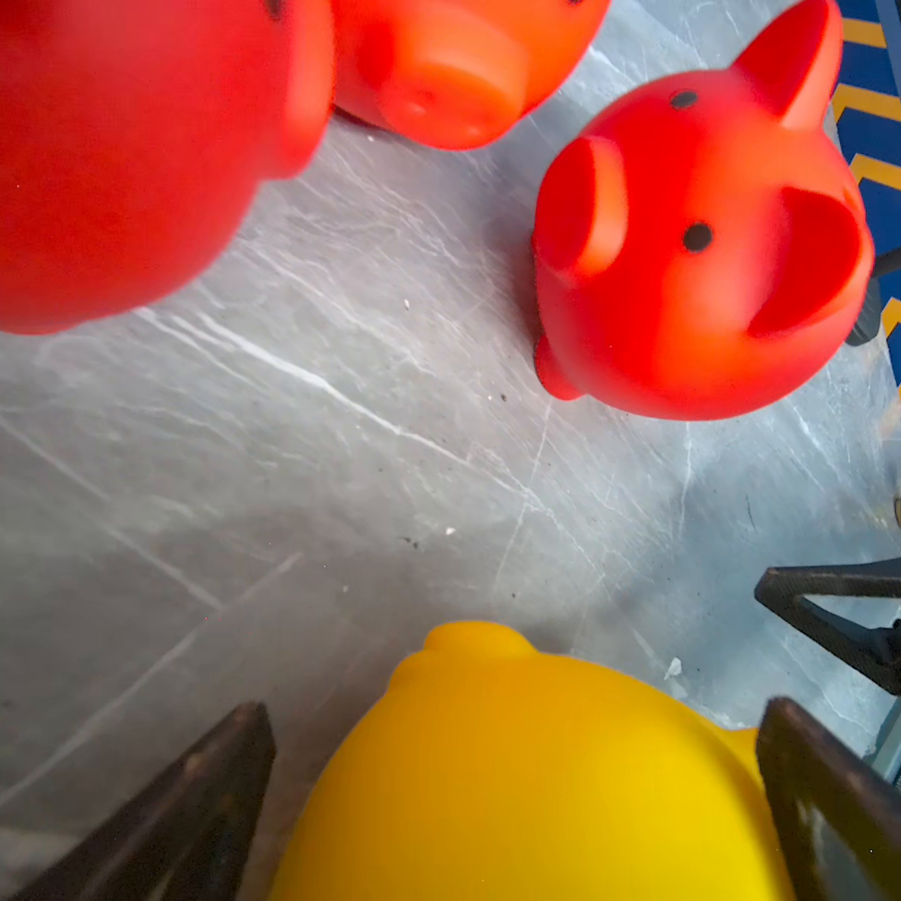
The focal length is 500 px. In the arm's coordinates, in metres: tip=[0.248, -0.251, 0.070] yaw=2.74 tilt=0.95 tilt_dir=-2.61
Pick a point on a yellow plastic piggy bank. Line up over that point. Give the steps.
Yellow plastic piggy bank: pixel (521, 777)
Spot straight below the gripper: (518, 728)
Gap right in the image ≈ -0.012 m
Gap up in the image ≈ -0.002 m
Image right, in the arm's axes = (cos(yaw), sin(yaw)) = (cos(2.74), sin(2.74)) = (-0.920, 0.391)
Image up, in the arm's axes = (-sin(yaw), cos(yaw)) = (-0.391, -0.920)
Move = gap right × image right + gap up × image up = -0.012 × (-0.920, 0.391) + (-0.002) × (-0.391, -0.920) = (0.012, -0.003) m
New position = tip + move = (0.248, -0.251) + (0.012, -0.003) = (0.260, -0.254) m
Length of the move = √(0.012² + (-0.003)²) = 0.012 m
Lined up before moving (within 0.02 m)? 0.012 < 0.02, so yes
